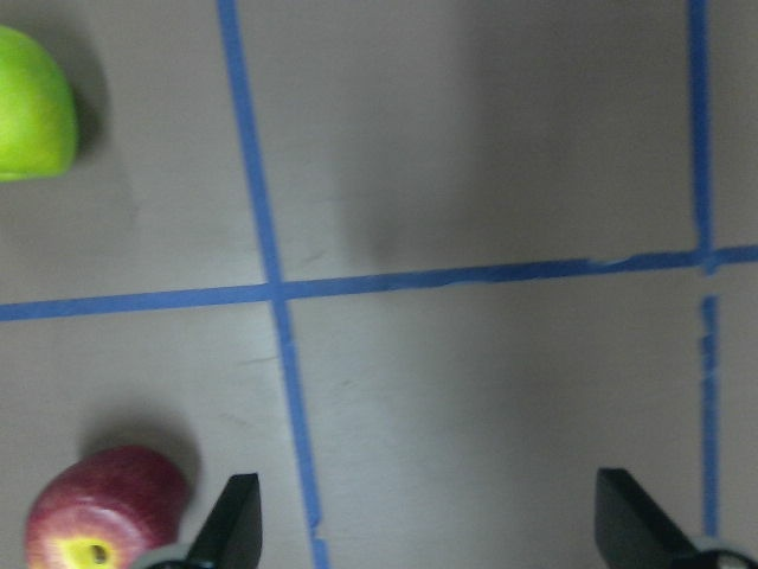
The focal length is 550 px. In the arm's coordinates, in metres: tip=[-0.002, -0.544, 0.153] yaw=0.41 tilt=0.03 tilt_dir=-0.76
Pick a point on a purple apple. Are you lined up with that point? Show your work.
Purple apple: pixel (111, 509)
Where the gripper would land: (402, 347)
Offset right in the picture ~ -0.158 m
Offset up in the picture ~ -0.074 m
Picture right, in the arm's axes = (cos(yaw), sin(yaw)) = (cos(0.41), sin(0.41)) = (0.917, 0.399)
Picture up, in the arm's axes = (-sin(yaw), cos(yaw)) = (-0.399, 0.917)
Move = offset right * picture right + offset up * picture up = -0.158 * (0.917, 0.399) + (-0.074) * (-0.399, 0.917) = (-0.115, -0.131) m
New position = tip + move = (-0.002, -0.544) + (-0.115, -0.131) = (-0.117, -0.675) m
Length of the move = sqrt((-0.115)**2 + (-0.131)**2) = 0.174 m
Lined up (within 0.02 m)? 0.174 >= 0.02, so no
